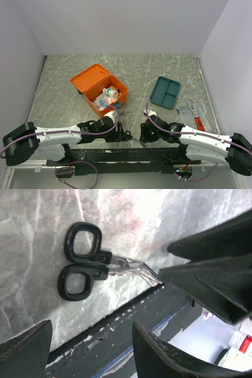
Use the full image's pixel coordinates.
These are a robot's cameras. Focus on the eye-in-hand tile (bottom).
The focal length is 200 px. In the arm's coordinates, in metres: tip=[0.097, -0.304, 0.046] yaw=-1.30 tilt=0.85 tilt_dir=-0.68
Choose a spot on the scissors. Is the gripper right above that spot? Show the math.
Scissors: pixel (89, 265)
Going straight down, the gripper lands at: (65, 309)
Offset right in the picture: about 0.021 m
Offset up in the picture: about 0.036 m
Picture right, in the arm's axes = (cos(yaw), sin(yaw)) = (cos(-1.30), sin(-1.30)) = (0.267, -0.964)
Picture up, in the arm's axes = (-sin(yaw), cos(yaw)) = (0.964, 0.267)
Move = offset right * picture right + offset up * picture up = 0.021 * (0.267, -0.964) + 0.036 * (0.964, 0.267) = (0.040, -0.011) m
Target = tip + move = (0.097, -0.304) + (0.040, -0.011) = (0.137, -0.315) m
Distance to move = sqrt(0.040^2 + (-0.011)^2) = 0.041 m
Lined up (within 0.02 m)? 0.041 >= 0.02, so no
